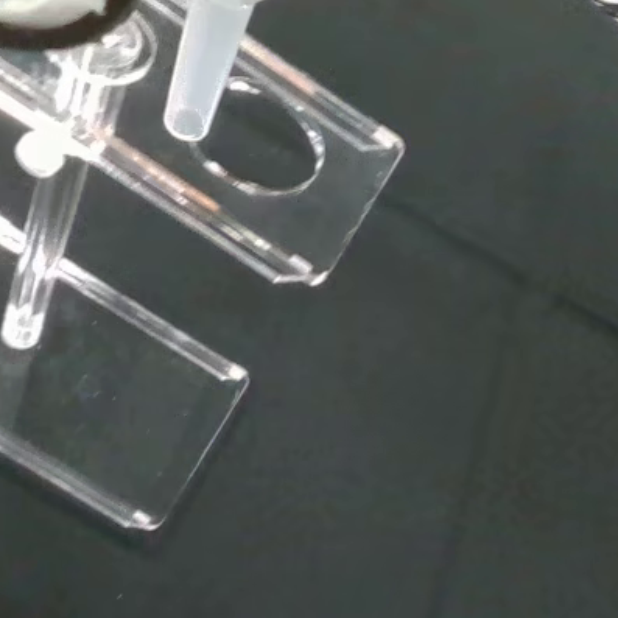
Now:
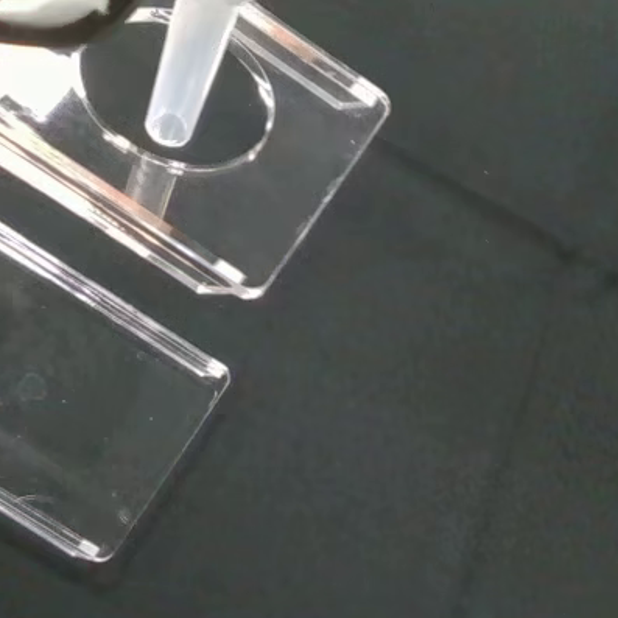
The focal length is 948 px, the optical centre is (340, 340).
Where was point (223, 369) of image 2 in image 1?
[242, 373]
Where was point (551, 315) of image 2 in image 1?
[510, 330]
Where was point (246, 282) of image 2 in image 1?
[313, 271]
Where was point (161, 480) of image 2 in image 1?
[196, 464]
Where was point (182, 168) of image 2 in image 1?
[261, 192]
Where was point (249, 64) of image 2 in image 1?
[299, 117]
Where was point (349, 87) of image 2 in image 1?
[372, 134]
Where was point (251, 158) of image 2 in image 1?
[307, 186]
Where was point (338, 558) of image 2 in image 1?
[345, 528]
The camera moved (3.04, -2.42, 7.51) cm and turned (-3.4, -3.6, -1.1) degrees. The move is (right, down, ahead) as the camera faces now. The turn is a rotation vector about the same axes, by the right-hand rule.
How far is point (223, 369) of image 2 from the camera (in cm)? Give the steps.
Match in image 1: (242, 373)
Lens distortion: small
With the camera's turn undone = (242, 373) rotated by (3.4, 3.6, 1.1) degrees = (302, 315)
Shift in x = 302 - 223 = 79 px
Pixels from centre = 302 - 340 = -38 px
Depth = (focal length * move right - pixels from centre * move ahead) / shift = (948 * 3.04 - (-38) * 7.51) / 79 = (2881.92 - (-285.38)) / 79 = 3167.3 / 79 = 40.1 cm
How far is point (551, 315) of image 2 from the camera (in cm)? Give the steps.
Match in image 1: (510, 330)
Lens distortion: small
With the camera's turn undone = (510, 330) rotated by (3.4, 3.6, 1.1) degrees = (573, 277)
Shift in y = 277 - 315 = -38 px
Pixels from centre = 277 - 340 = -63 px
Depth = (focal length * move down - pixels from centre * move ahead) / shift = (948 * (-2.42) - (-63) * 7.51) / (-38) = (-2294.16 - (-473.13)) / (-38) = -1821.03 / (-38) = 47.9 cm
